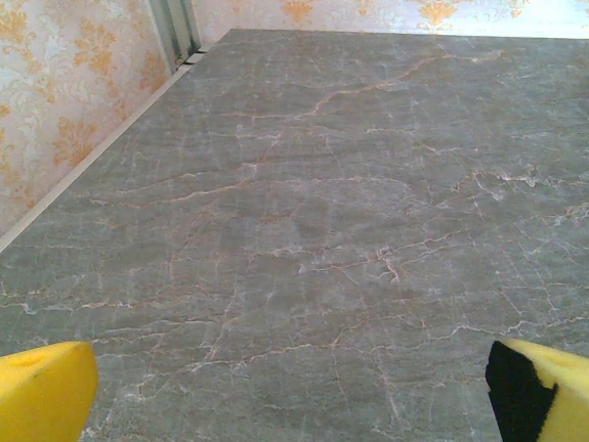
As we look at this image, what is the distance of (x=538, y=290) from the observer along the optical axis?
195mm

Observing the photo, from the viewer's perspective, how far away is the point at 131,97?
43.5 cm

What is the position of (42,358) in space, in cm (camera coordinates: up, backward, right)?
(-2.8, -8.0, -5.1)

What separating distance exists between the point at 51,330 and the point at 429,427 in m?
0.181

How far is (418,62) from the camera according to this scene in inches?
14.34

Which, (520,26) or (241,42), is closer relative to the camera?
(520,26)

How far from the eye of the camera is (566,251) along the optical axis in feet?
0.685

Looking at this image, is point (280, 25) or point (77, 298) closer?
point (77, 298)

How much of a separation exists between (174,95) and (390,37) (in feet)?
0.739

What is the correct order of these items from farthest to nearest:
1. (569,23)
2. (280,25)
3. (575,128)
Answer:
1. (280,25)
2. (569,23)
3. (575,128)

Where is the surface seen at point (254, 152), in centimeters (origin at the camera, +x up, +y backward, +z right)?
(4.9, -28.9, -2.9)

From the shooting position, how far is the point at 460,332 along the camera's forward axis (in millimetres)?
183

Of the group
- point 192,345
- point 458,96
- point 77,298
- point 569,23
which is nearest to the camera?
point 192,345

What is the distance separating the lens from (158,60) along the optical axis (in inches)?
18.29

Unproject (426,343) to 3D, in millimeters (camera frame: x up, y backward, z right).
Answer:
(-54, -180, 58)

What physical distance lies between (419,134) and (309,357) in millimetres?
183

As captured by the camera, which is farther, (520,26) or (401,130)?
(520,26)

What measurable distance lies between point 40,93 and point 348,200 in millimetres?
277

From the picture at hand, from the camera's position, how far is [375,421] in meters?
0.160

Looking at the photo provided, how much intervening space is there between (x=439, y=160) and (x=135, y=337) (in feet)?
0.691

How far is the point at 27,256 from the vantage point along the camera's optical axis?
0.236 metres

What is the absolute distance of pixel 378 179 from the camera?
0.847ft

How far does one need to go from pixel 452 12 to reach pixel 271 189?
0.912ft
